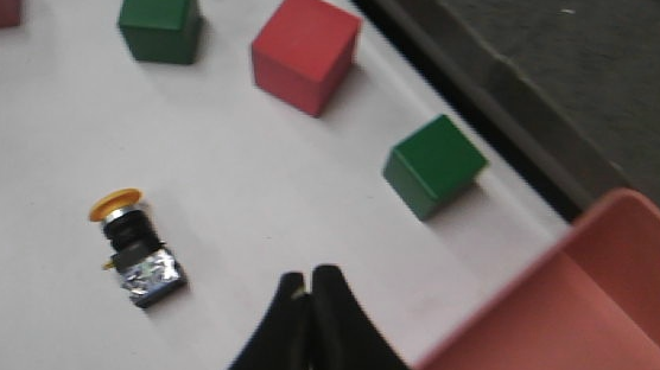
How wide do my fingers need to spread to hold the green cube at (435, 163)?
1. 64 mm
2. 120 mm
Answer: 1
Say the depth of the green cube at (435, 163).
1. 394 mm
2. 764 mm
Answer: 1
